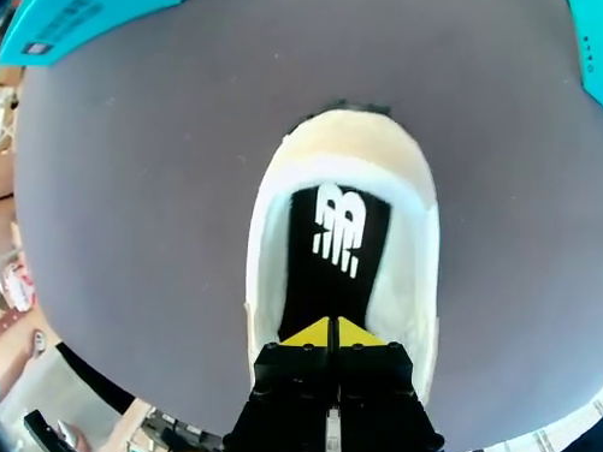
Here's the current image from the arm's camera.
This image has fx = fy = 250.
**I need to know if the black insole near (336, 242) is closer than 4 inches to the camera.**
Nope

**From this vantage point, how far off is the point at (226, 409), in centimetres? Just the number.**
29.8

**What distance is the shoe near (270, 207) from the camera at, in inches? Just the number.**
3.9

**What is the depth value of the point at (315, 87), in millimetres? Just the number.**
162

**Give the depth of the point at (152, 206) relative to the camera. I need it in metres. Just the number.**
0.213

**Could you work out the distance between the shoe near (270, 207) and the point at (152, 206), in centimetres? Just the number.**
17.4

